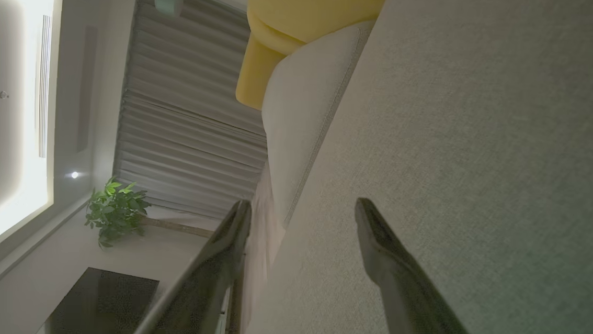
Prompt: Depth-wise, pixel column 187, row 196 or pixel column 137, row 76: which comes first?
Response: pixel column 137, row 76

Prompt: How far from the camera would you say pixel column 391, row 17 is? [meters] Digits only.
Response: 0.32

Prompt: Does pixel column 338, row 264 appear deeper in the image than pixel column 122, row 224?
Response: no

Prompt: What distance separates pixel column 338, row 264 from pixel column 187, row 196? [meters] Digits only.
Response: 4.22

